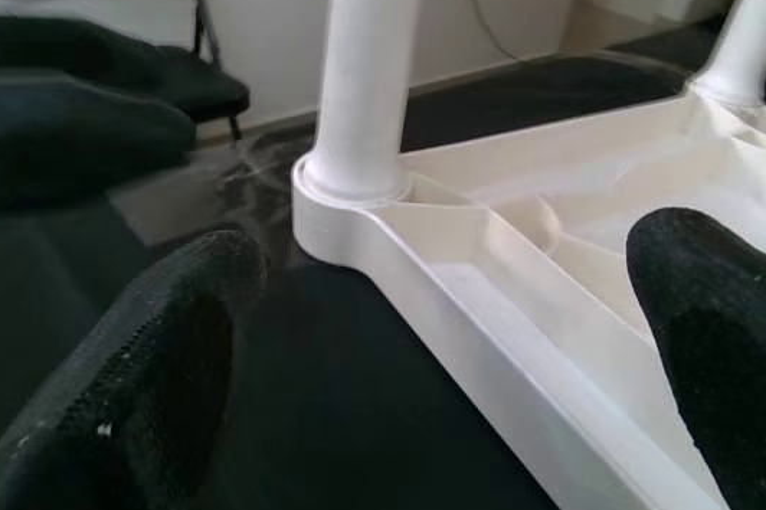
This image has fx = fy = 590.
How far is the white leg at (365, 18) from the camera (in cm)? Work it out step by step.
Real span ~ 3.8 cm
Opposite edges: (330, 15), (415, 24)
Apparent span = sqrt((415 - 330)**2 + (24 - 15)**2) = 85 px
Depth = focal length * real span / apparent span = 590 * 3.8 / 85 = 26.4 cm
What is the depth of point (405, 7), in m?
0.26
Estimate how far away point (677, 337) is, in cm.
8.3
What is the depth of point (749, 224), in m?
0.36
